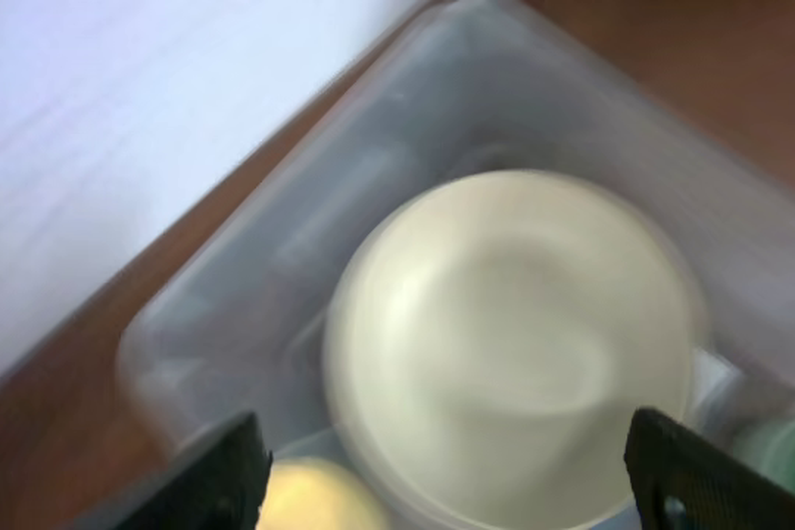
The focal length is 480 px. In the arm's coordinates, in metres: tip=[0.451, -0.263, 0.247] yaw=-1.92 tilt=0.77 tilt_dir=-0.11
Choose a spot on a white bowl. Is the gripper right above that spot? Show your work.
White bowl: pixel (514, 324)
Spot straight below the gripper: (527, 415)
Gap right in the image: about -0.006 m
Gap up in the image: about 0.058 m
Image right, in the arm's axes = (cos(yaw), sin(yaw)) = (cos(-1.92), sin(-1.92)) = (-0.342, -0.940)
Image up, in the arm's axes = (-sin(yaw), cos(yaw)) = (0.940, -0.342)
Move = gap right * image right + gap up * image up = -0.006 * (-0.342, -0.940) + 0.058 * (0.940, -0.342) = (0.057, -0.014) m
Goal = tip + move = (0.451, -0.263) + (0.057, -0.014) = (0.508, -0.277) m
Distance to move = sqrt(0.057^2 + (-0.014)^2) = 0.059 m
Lined up (within 0.02 m)? 0.059 >= 0.02, so no
